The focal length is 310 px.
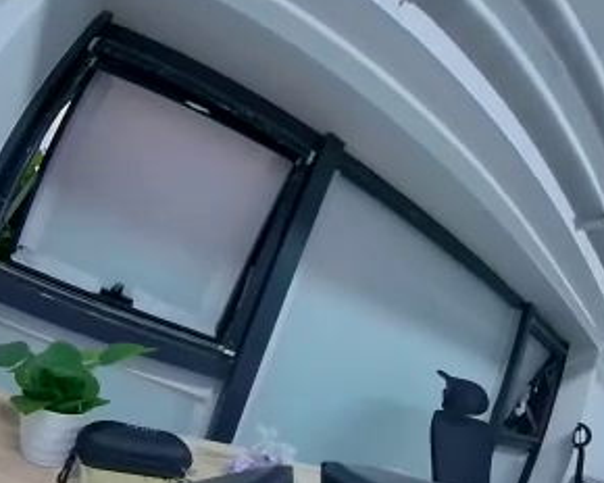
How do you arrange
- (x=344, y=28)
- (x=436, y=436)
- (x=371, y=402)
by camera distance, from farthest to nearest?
1. (x=371, y=402)
2. (x=344, y=28)
3. (x=436, y=436)

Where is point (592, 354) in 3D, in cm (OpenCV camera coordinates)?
(243.1, 79.9, 192.1)

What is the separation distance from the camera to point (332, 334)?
3.891 feet

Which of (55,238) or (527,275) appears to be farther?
(527,275)

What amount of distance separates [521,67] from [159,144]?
114.3 centimetres

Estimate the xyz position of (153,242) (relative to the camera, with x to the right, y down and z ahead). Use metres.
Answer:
(-0.503, -0.011, 1.024)

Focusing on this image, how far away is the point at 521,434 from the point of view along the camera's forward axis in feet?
6.32

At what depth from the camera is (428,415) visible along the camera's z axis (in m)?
1.36

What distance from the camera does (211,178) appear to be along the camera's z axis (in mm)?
1096

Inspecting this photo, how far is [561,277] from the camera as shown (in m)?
1.51

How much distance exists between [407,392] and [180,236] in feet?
3.95

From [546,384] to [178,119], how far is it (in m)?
3.07

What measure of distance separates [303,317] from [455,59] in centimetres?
101.1

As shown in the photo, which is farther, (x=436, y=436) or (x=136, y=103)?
(x=136, y=103)

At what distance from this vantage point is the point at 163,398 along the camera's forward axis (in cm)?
85.5

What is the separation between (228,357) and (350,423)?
656mm

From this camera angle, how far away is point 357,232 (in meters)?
1.29

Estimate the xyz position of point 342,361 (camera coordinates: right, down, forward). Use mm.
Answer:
(166, 478, 1190)

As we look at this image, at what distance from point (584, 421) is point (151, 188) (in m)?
3.27

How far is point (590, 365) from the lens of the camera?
6.187 feet

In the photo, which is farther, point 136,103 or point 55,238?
point 136,103

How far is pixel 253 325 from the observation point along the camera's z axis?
3.057ft

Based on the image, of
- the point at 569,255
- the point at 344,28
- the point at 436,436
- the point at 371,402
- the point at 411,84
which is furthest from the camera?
the point at 569,255
